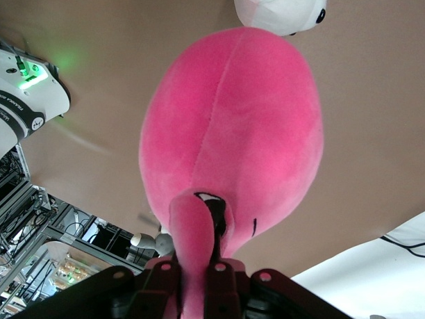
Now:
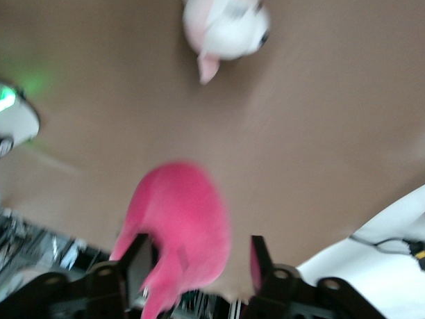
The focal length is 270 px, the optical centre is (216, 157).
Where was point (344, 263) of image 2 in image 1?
[370, 262]
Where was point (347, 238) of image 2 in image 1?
[379, 238]
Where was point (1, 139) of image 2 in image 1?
[33, 114]
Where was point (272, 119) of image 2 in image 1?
hidden
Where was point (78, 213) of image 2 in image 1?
[102, 192]
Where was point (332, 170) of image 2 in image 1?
[373, 166]
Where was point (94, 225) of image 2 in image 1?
[118, 204]
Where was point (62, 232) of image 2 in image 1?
[86, 209]
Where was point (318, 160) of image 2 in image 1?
[358, 154]
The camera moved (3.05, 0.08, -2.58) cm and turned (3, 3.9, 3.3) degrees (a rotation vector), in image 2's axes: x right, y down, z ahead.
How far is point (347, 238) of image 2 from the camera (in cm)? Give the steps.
Same point in image 1: (379, 238)
Lens distortion: small
Corrected for the turn = (379, 238) rotated by (-3, -3.9, -3.3) degrees = (362, 241)
Parallax in x = 362 - 347 = 15 px
Pixels from centre = 362 - 216 = 146 px
Depth = (focal length × move right - pixels from centre × move ahead) / parallax = (270 × 3.05 - 146 × (-2.58)) / 15 = (823.5 - (-376.68)) / 15 = 1200.18 / 15 = 80.0 cm
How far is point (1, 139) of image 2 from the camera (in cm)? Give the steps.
Same point in image 1: (33, 114)
Lens distortion: small
Corrected for the turn = (33, 114) rotated by (-3, -3.9, -3.3) degrees = (4, 138)
Parallax in x = 4 - 1 = 3 px, too small to triangulate
Estimated depth ≈ 64.0 cm
